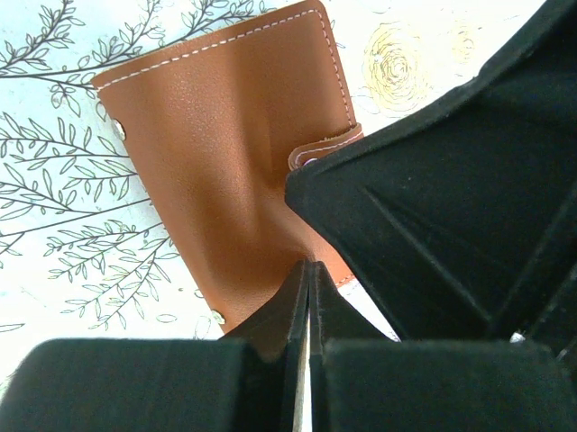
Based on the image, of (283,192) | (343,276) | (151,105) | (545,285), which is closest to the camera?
(545,285)

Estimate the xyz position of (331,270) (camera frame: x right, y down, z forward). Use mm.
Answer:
(18, 22, 157)

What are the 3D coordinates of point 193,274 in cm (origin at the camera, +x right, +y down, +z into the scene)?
(-3.3, 2.0, 13.7)

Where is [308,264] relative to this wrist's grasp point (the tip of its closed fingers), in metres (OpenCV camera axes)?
(-0.001, -0.003, -0.009)

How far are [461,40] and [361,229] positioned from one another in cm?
13.2

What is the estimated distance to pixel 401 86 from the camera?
171mm

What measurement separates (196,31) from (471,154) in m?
0.104

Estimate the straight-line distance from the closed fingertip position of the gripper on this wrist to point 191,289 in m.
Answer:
0.046

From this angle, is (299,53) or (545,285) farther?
(299,53)

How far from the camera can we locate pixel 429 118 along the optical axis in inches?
2.76

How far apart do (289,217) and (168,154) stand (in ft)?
0.151

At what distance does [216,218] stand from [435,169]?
0.250 ft

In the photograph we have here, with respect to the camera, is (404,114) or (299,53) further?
(404,114)

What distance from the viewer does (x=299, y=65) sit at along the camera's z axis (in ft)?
0.423

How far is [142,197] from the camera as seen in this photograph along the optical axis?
0.137 meters

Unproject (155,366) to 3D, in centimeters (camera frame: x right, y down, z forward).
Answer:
(-1.1, 1.2, 3.3)

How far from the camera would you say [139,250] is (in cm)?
14.0

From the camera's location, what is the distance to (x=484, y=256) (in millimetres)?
75

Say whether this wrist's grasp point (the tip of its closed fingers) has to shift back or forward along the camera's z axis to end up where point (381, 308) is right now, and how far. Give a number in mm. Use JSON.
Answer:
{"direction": "back", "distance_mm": 51}

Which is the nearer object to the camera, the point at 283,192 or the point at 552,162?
the point at 552,162

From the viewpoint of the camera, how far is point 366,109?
166 millimetres

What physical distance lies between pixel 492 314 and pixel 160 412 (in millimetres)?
62

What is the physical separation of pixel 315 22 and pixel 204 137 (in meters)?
0.053

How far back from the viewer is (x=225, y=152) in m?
0.126

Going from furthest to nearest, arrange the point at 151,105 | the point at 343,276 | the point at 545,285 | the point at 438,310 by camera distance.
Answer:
the point at 343,276, the point at 151,105, the point at 438,310, the point at 545,285

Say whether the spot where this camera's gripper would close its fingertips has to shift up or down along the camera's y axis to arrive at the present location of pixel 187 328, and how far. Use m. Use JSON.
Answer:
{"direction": "down", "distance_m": 0.023}

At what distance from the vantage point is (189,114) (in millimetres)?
120
